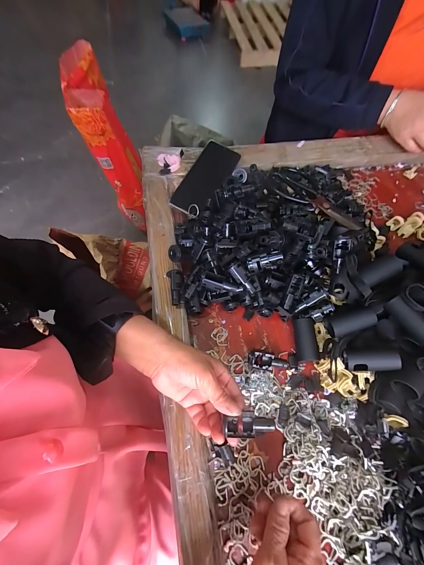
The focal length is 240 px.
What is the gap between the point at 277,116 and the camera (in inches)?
24.83

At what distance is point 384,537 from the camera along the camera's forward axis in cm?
26.6

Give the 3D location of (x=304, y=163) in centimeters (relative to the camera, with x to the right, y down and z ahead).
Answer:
(19.2, -24.7, 50.3)

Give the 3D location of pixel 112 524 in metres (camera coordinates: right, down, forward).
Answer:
(-0.107, 0.260, 0.261)

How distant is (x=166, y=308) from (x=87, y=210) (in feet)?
4.137

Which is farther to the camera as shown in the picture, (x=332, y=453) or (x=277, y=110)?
(x=277, y=110)

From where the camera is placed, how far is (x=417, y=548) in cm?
25.8

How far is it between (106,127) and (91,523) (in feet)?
2.782

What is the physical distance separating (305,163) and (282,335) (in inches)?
14.25

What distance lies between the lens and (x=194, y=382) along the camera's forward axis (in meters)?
0.256

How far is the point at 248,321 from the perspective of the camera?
0.385 meters

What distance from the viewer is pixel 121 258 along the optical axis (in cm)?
85.5

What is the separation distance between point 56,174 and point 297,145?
1398mm

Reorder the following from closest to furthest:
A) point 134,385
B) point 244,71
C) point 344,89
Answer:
point 134,385
point 344,89
point 244,71

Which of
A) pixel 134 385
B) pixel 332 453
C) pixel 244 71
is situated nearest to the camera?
pixel 332 453

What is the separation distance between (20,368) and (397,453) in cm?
41.2

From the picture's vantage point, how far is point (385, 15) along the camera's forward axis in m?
0.425

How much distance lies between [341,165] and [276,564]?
24.44 inches

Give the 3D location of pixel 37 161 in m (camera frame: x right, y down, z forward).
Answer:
(-1.067, -0.737, 1.480)

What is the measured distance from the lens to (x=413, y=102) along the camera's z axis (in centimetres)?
44.9

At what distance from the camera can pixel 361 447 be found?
0.302 metres

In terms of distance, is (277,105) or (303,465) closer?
(303,465)

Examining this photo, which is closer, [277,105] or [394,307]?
[394,307]
